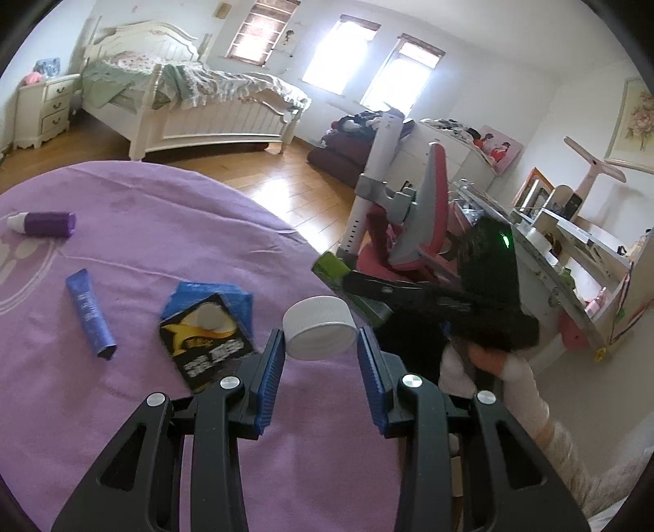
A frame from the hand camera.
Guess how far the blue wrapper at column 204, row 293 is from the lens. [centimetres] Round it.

18 cm

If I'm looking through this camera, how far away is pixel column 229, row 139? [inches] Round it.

70 in

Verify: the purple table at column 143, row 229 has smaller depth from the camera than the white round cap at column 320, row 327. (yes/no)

no

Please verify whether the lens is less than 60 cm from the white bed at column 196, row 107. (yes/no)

no

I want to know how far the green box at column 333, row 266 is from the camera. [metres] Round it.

0.18 m

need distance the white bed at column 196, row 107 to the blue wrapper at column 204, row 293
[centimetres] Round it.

168 cm

